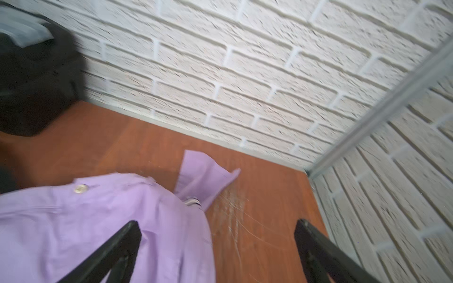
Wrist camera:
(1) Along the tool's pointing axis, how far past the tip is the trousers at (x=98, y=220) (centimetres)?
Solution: 10.1 centimetres
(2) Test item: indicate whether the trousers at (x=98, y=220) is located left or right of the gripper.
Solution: left
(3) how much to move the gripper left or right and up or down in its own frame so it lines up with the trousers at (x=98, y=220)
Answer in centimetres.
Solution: left by 18.9 centimetres, then down by 12.4 centimetres
